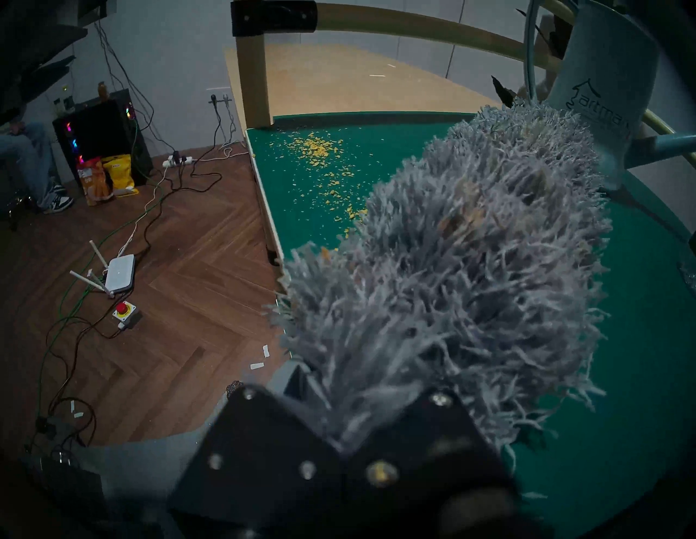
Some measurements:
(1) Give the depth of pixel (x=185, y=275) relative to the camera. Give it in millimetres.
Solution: 1091 mm
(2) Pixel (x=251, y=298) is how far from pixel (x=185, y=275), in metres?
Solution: 0.330 m
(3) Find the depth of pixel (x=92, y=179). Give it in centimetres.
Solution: 127.7 cm
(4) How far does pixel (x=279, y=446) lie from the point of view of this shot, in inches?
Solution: 2.4 in
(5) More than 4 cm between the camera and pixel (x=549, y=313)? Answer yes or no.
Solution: yes
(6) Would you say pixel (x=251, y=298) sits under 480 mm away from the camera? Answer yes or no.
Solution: no
